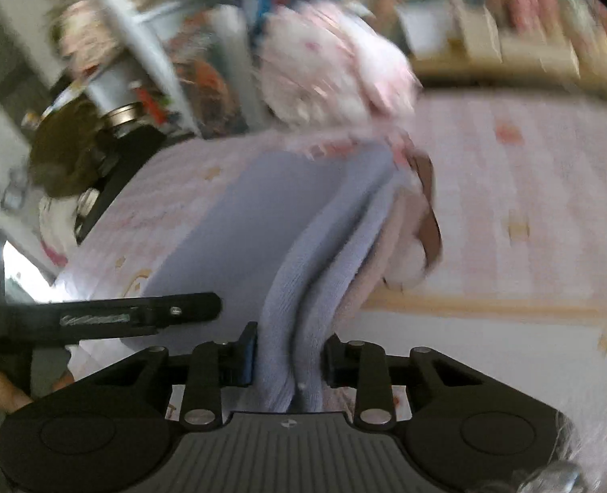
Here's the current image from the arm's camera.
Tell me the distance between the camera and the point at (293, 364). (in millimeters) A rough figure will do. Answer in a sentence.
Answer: Along the camera's viewing axis, the point at (293, 364) is 102 millimetres out.
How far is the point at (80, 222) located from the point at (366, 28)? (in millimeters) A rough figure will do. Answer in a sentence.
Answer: The distance separating the point at (80, 222) and the point at (366, 28) is roughly 709 millimetres.
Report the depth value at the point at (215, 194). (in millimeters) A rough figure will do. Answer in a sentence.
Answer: The depth of the point at (215, 194) is 392 millimetres.
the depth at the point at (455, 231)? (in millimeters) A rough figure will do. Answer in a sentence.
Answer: Measured from the camera, the point at (455, 231) is 212 millimetres away.
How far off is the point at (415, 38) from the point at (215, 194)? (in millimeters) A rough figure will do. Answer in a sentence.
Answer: A string stretched from the point at (215, 194) to the point at (415, 38) would measure 381 millimetres.
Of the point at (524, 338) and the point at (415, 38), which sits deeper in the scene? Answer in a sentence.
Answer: In this photo, of the point at (524, 338) and the point at (415, 38), the more distant one is the point at (415, 38).
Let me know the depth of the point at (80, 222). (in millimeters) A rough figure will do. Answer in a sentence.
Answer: Looking through the camera, the point at (80, 222) is about 575 millimetres away.
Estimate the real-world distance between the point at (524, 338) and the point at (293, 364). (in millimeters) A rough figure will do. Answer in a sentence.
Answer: Going straight from the point at (524, 338) to the point at (293, 364) covers 147 millimetres.
